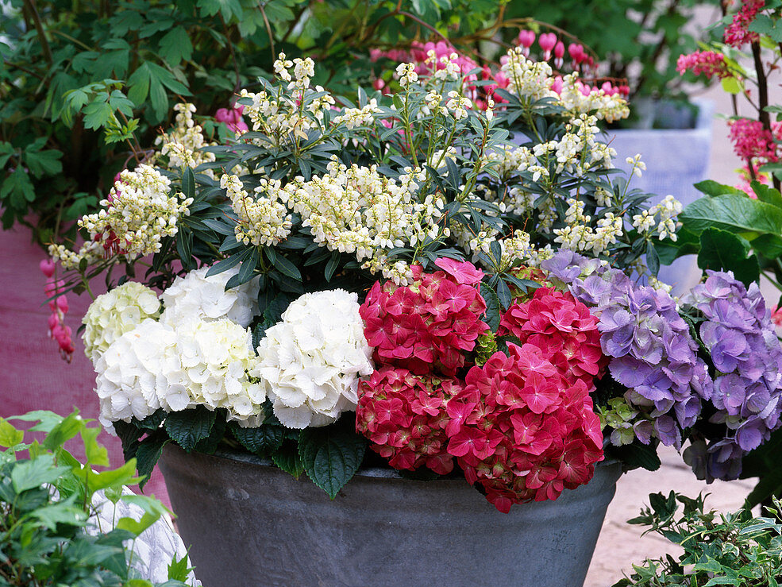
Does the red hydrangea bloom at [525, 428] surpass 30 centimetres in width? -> no
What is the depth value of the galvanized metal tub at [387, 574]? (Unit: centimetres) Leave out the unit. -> 161.4
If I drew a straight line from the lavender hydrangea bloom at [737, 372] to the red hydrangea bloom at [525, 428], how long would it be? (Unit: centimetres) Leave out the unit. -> 30.4
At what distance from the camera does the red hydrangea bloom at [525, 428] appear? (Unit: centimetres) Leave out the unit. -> 148.1
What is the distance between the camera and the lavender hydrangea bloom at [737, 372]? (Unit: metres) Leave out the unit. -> 1.622
